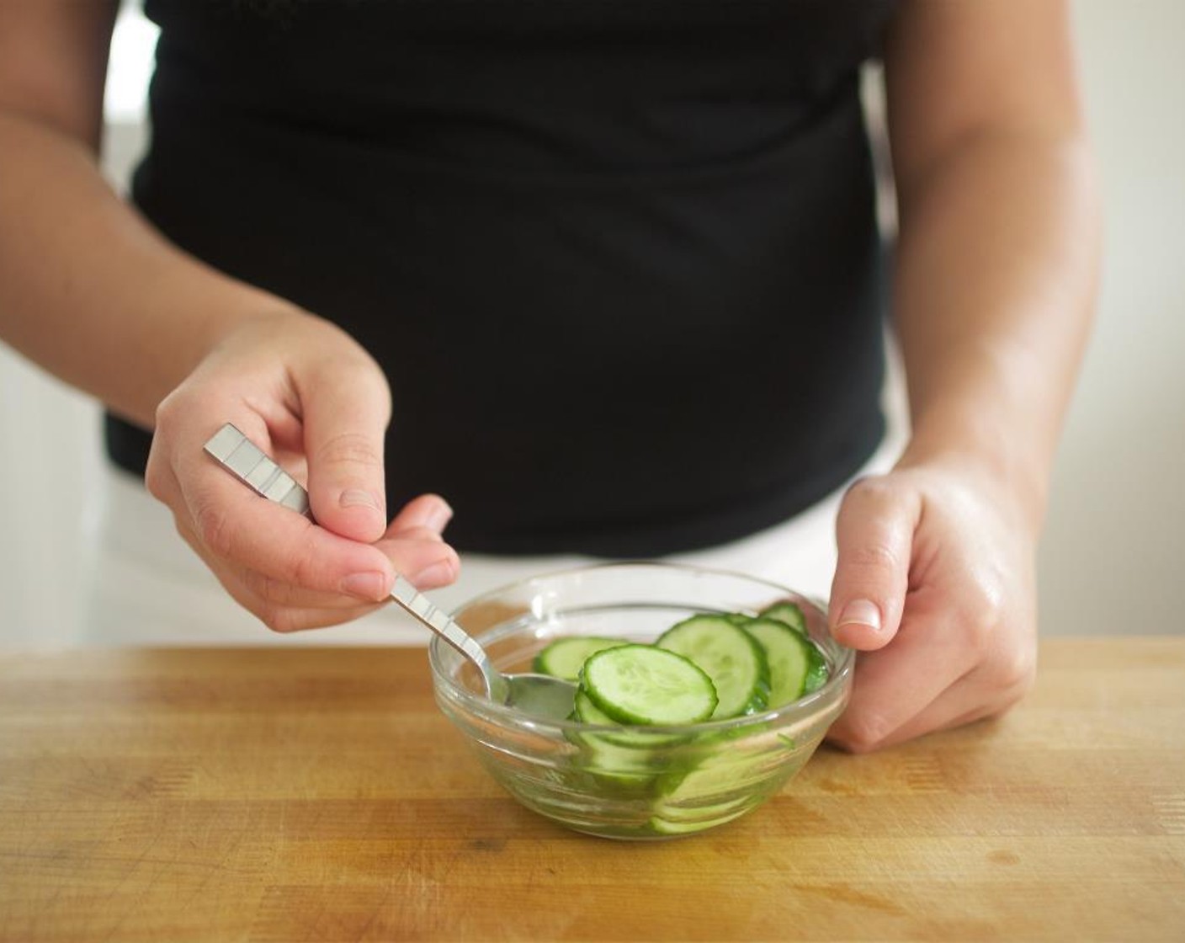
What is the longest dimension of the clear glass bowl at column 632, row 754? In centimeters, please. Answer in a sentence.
It comes to about 11.9 centimeters.
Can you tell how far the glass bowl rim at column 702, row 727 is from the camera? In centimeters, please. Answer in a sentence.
I'd say 60.6 centimeters.
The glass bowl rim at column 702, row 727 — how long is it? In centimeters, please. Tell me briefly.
Roughly 12.8 centimeters.
